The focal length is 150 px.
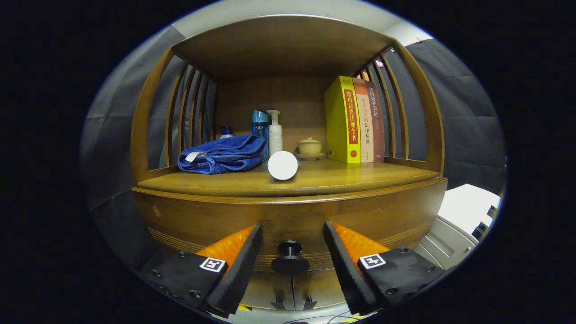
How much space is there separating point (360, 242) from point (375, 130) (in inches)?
13.78

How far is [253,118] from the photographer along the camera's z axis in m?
0.45

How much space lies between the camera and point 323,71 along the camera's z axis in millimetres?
411

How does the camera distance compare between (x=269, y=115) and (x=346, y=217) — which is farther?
(x=269, y=115)

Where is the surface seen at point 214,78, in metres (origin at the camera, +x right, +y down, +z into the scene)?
(-0.285, -0.361, 0.377)

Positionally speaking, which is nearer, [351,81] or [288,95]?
[351,81]

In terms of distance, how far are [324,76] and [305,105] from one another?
165 millimetres

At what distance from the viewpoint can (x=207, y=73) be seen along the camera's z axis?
1.084ft

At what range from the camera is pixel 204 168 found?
0.854 feet

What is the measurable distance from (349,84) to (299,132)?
267 mm

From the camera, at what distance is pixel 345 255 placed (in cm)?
7.9

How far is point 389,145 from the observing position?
1.108ft

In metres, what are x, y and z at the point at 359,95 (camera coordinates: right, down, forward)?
(0.183, -0.214, 0.321)

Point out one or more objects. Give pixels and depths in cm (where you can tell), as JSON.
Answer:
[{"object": "blue bottle", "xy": [259, 123], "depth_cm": 45.3}, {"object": "white cylinder", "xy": [282, 165], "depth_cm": 18.8}, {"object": "white pump bottle", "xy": [275, 130], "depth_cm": 47.3}, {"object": "lidded cup", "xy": [309, 146], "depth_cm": 45.4}, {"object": "folded blue towel", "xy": [222, 155]}, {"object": "dark drawer knob", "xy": [290, 261]}]

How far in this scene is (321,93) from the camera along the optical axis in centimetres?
49.0

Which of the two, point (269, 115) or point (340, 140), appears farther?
point (269, 115)

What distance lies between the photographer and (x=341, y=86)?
1.042ft

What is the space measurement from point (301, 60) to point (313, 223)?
0.49 meters
